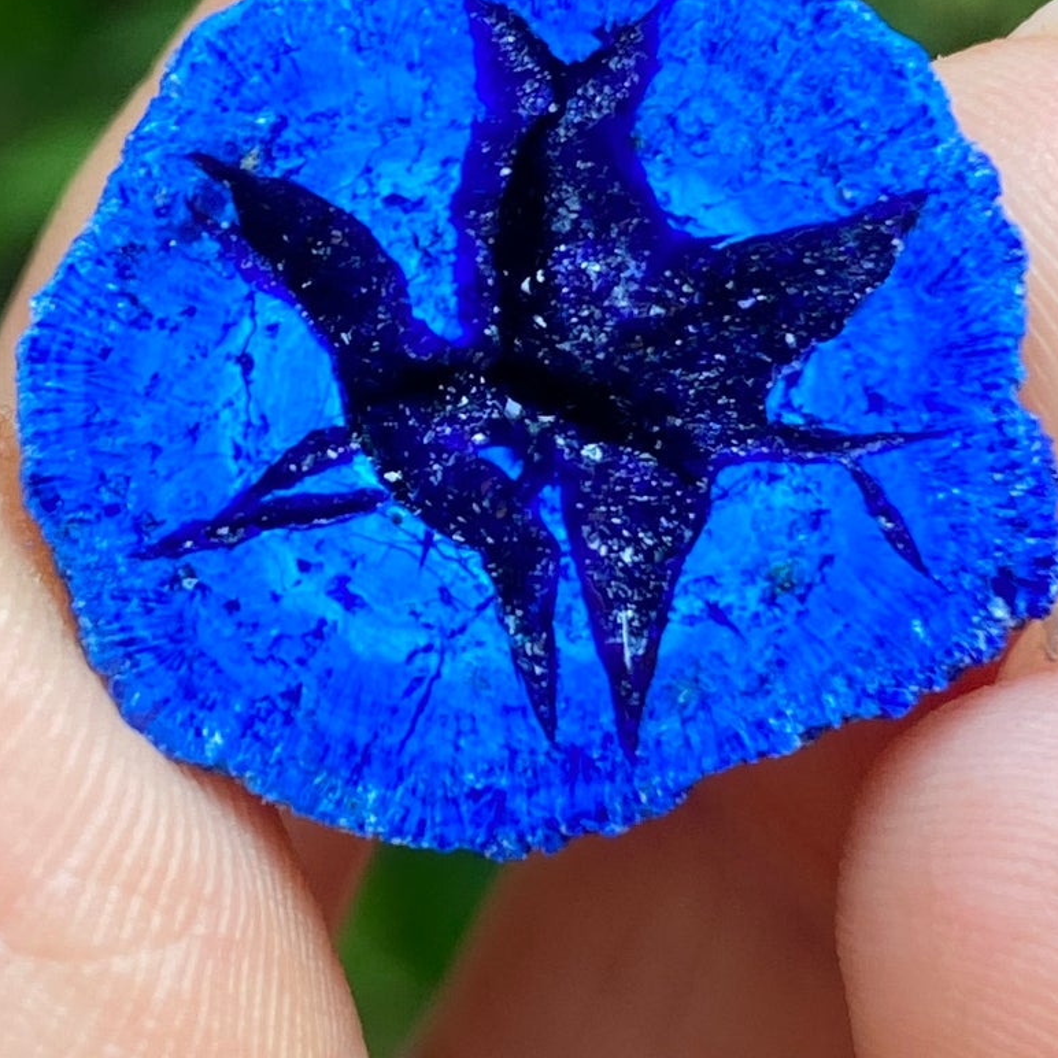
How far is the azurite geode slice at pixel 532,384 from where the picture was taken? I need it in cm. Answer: 8
